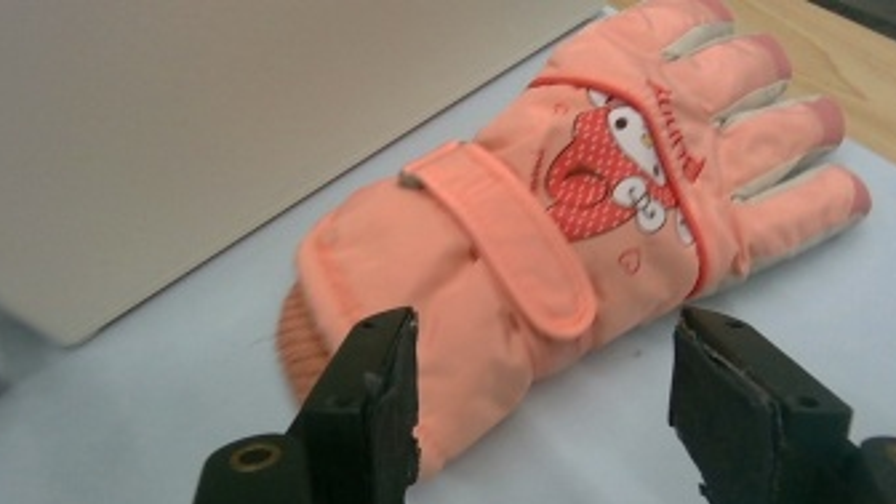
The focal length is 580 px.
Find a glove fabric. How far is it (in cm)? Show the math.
Location: (638, 188)
Opposite edges: (492, 124), (618, 335)
Span in pixels = sqrt((618 - 492)^2 + (335 - 124)^2) = 246 px
True span ≈ 7.6 cm
Depth = focal length * true span / span in pixels = 580 * 7.6 / 246 = 17.9 cm
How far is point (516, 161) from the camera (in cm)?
17.4
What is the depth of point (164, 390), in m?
0.200
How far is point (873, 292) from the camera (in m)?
0.196
